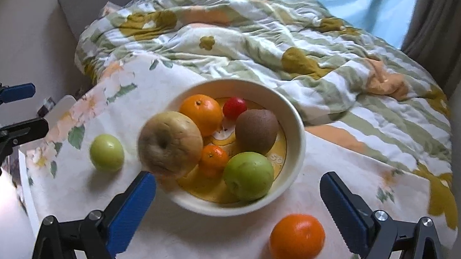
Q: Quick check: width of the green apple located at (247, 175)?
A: Approx. 2.0 inches
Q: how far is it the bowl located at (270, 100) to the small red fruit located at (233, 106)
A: Approx. 2.2 inches
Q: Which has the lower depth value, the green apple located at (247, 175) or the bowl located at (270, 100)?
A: The green apple
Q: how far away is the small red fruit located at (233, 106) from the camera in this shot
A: Approx. 10.6 inches
